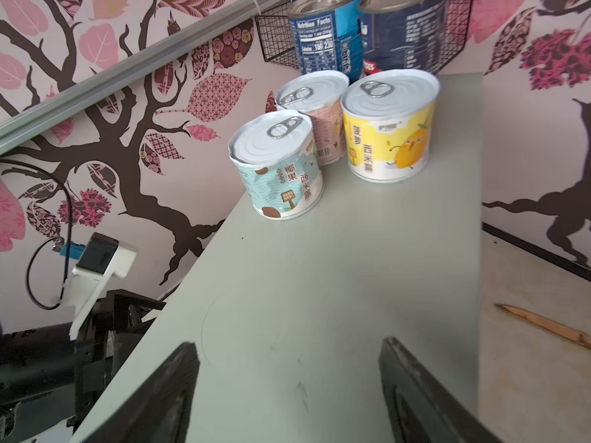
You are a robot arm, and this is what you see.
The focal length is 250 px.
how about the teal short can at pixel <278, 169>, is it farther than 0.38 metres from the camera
no
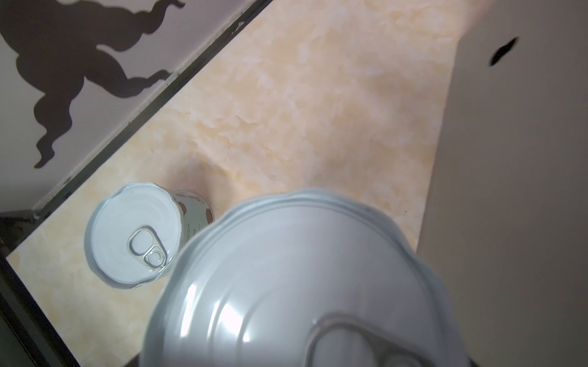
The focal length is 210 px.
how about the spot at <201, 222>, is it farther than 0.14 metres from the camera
yes
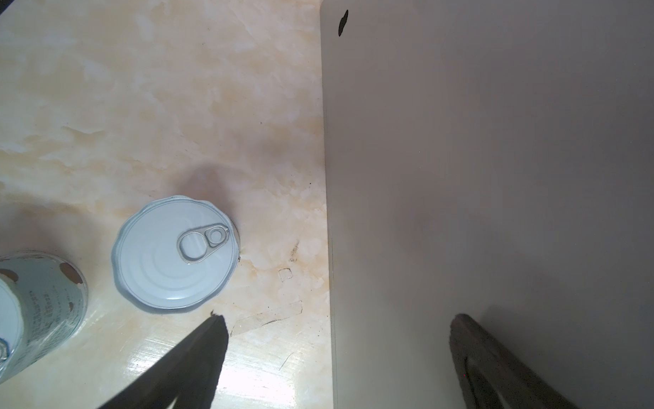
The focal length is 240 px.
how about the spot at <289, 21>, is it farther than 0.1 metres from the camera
yes
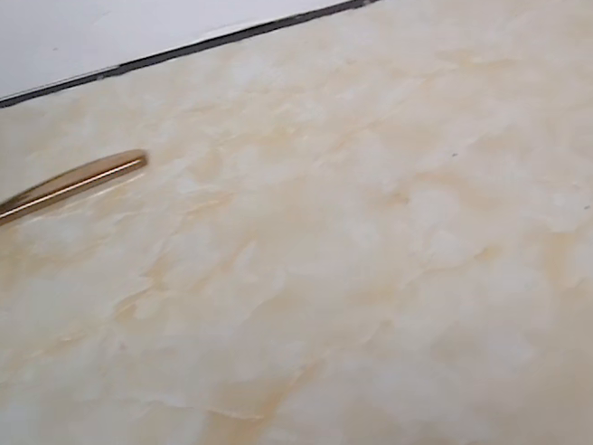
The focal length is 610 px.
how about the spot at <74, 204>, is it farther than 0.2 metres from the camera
yes
